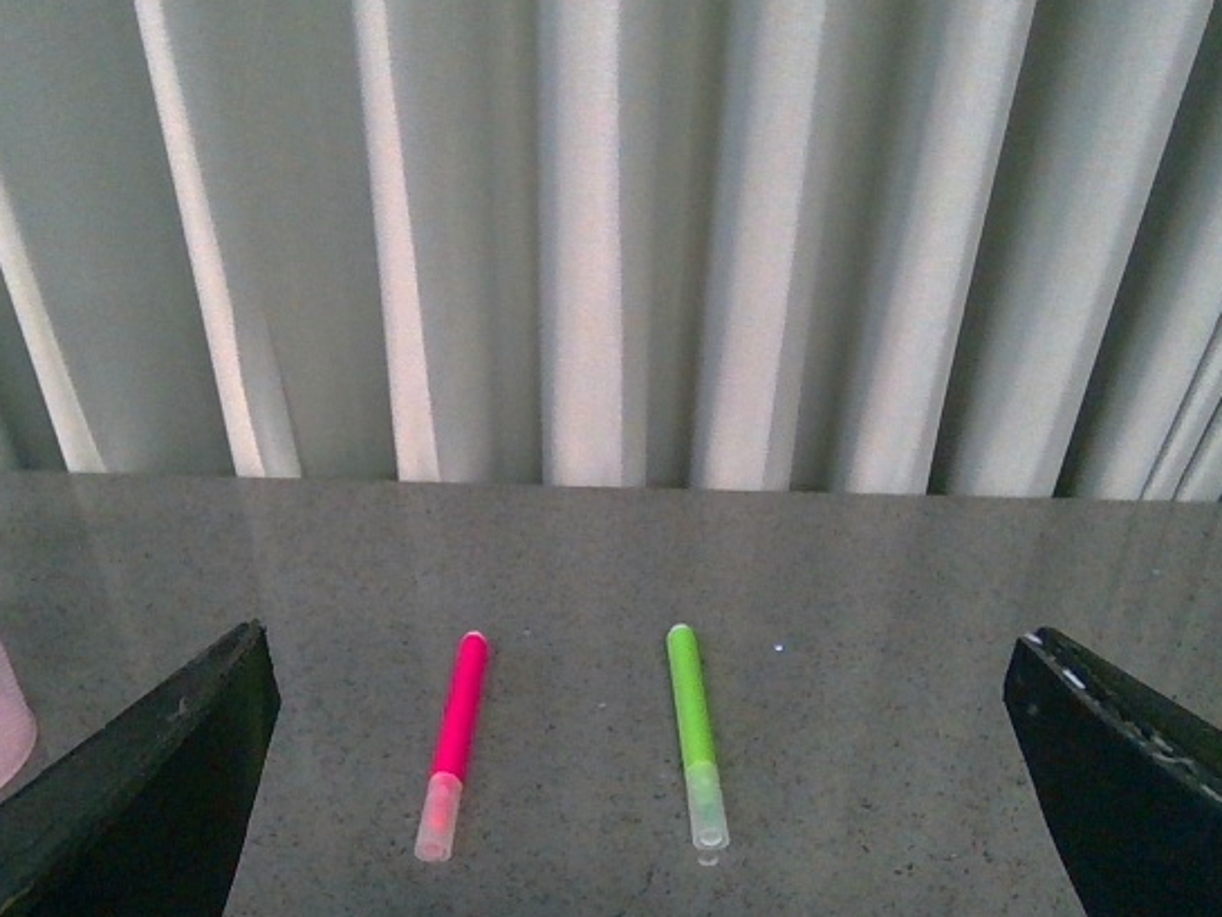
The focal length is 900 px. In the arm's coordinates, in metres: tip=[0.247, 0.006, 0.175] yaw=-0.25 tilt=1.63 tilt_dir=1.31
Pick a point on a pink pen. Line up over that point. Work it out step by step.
Pink pen: pixel (458, 716)
Where the gripper would land: below the picture
Error right in the picture ≈ -0.061 m
Error up in the picture ≈ 0.255 m
Picture right, in the arm's axes = (cos(yaw), sin(yaw)) = (cos(-0.25), sin(-0.25)) = (0.969, -0.247)
Picture up, in the arm's axes = (-sin(yaw), cos(yaw)) = (0.247, 0.969)
Move = error right × picture right + error up × picture up = -0.061 × (0.969, -0.247) + 0.255 × (0.247, 0.969) = (0.004, 0.262) m
Goal = tip + move = (0.247, 0.006) + (0.004, 0.262) = (0.251, 0.268) m
Distance to move = √(0.004² + 0.262²) = 0.262 m
Lined up before moving (within 0.02 m)? 0.262 ≥ 0.02, so no
